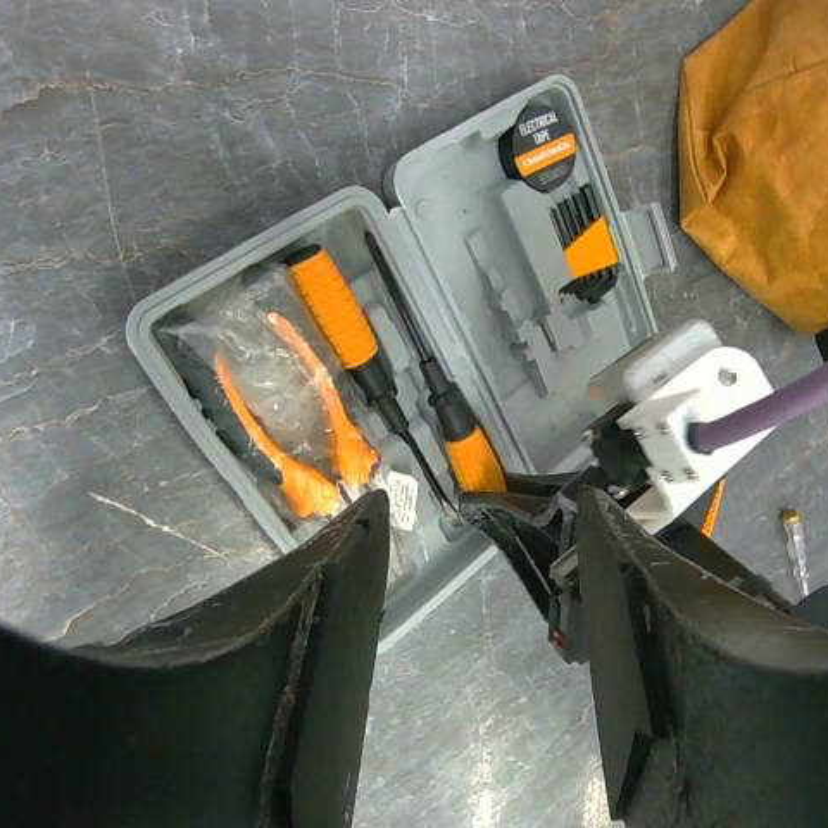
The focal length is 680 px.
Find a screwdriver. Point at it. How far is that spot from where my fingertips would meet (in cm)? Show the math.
Where the fingertips would meet: pixel (480, 505), depth ≈ 14.9 cm
Screwdriver: pixel (319, 283), depth ≈ 28.9 cm
Ahead = object depth - fingertip depth = 28.9 - 14.9 = 14.0 cm
Right of the fingertips ≈ -7.1 cm
Down from the fingertips ≈ -7.6 cm
Distance = √(ahead² + right² + down²) = √(14.0² + (-7.1)² + (-7.6)²) = 17.4 cm
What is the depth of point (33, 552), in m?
0.266
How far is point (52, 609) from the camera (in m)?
0.273
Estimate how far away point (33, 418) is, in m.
0.258
